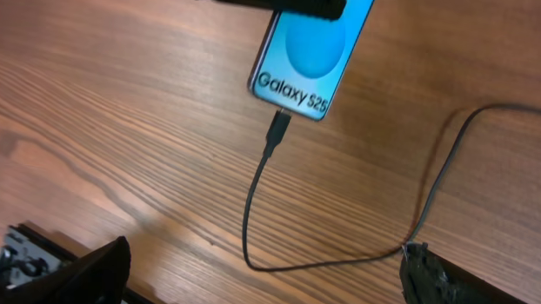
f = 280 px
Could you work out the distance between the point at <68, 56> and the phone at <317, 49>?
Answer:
0.430 m.
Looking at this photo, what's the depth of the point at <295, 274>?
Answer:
0.326 m.
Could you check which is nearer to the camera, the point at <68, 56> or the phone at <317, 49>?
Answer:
The phone at <317, 49>.
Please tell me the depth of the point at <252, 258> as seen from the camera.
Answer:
0.339 m.
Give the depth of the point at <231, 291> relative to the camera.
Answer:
0.343 m.
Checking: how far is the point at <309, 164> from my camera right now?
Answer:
0.329 m.
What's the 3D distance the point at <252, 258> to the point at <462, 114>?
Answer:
0.281 m.
